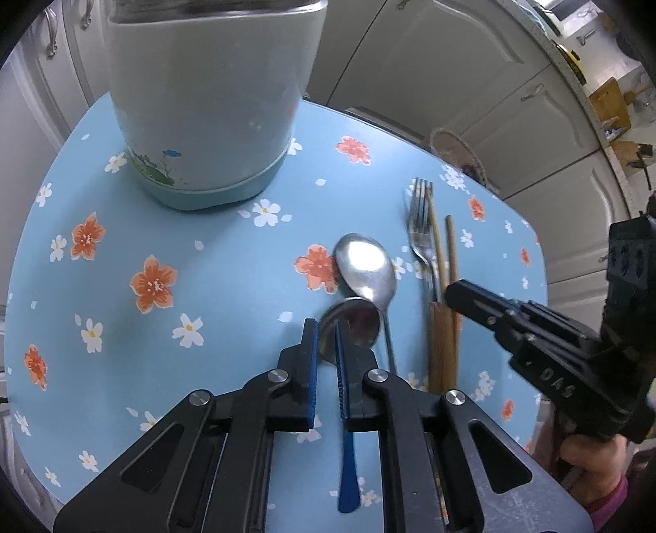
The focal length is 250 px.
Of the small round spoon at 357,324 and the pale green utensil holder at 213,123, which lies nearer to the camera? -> pale green utensil holder
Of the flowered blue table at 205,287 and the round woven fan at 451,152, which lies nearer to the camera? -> flowered blue table
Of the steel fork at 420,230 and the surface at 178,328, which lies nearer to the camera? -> surface at 178,328
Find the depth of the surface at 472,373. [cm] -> 18.1
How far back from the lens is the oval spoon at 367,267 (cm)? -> 15.9
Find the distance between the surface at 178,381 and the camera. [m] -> 0.112
